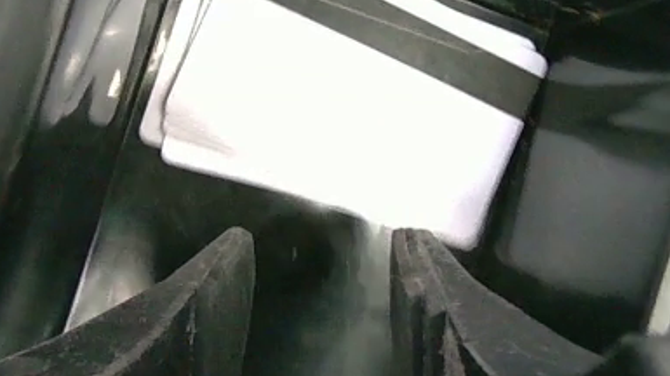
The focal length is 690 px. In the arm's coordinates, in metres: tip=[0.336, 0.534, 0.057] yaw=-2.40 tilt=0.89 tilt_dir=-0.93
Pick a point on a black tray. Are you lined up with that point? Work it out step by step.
Black tray: pixel (61, 53)
Spot straight below the gripper: (310, 228)
Error right in the image ≈ -0.042 m
Error up in the image ≈ 0.033 m
Image right, in the arm's axes = (cos(yaw), sin(yaw)) = (cos(-2.40), sin(-2.40)) = (-0.737, -0.675)
Image up, in the arm's axes = (-sin(yaw), cos(yaw)) = (0.675, -0.737)
Move = error right × image right + error up × image up = -0.042 × (-0.737, -0.675) + 0.033 × (0.675, -0.737) = (0.053, 0.004) m
New position = tip + move = (0.336, 0.534) + (0.053, 0.004) = (0.389, 0.538) m
Distance to move = √(0.053² + 0.004²) = 0.053 m
Lined up (within 0.02 m)? 0.053 ≥ 0.02, so no
